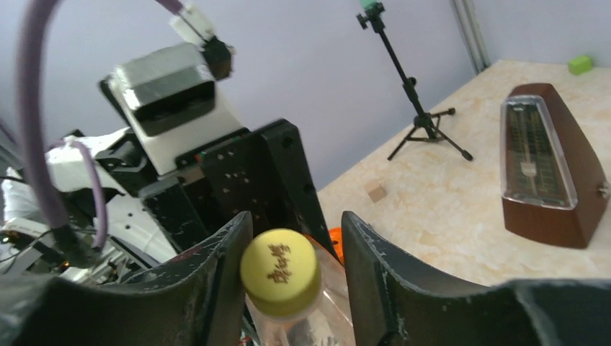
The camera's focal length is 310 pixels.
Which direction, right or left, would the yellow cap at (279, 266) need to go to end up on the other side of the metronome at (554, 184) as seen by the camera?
right
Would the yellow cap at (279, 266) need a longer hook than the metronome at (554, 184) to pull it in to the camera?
no
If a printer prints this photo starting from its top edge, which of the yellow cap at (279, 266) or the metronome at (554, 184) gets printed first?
the metronome
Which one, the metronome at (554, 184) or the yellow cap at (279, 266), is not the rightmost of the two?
the yellow cap
